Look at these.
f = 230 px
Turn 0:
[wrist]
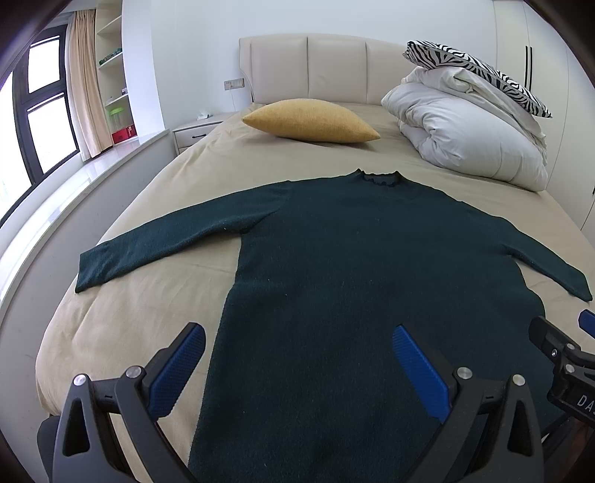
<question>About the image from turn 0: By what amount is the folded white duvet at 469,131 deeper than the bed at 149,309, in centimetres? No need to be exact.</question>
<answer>22</answer>
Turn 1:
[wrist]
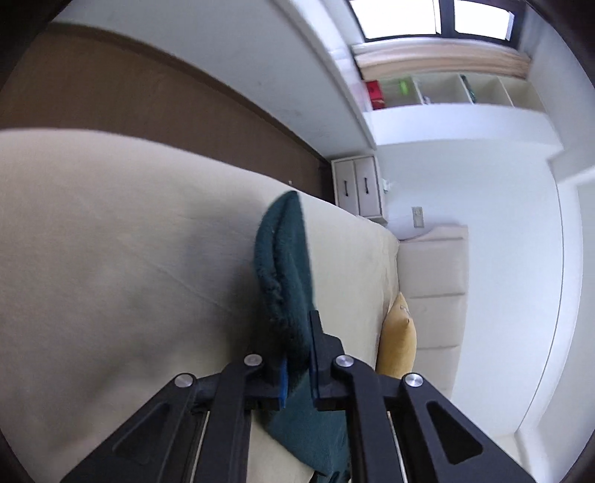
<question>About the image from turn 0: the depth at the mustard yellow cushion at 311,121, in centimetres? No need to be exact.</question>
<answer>60</answer>
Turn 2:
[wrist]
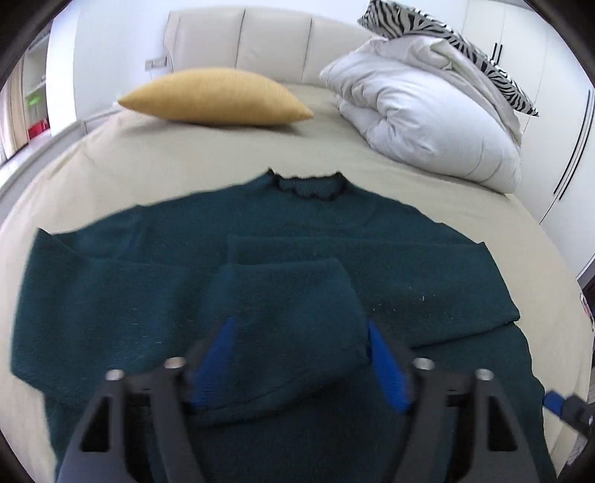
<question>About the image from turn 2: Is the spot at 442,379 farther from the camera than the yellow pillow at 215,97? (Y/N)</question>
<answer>N</answer>
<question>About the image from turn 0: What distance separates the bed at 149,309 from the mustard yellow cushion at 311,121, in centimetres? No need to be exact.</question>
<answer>64</answer>
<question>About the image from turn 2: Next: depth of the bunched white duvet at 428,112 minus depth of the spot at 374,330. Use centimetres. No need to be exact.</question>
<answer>22</answer>
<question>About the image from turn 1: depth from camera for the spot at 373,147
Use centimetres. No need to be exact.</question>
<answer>158</answer>
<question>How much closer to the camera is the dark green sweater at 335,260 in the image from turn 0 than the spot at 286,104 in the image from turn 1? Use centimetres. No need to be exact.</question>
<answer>77</answer>
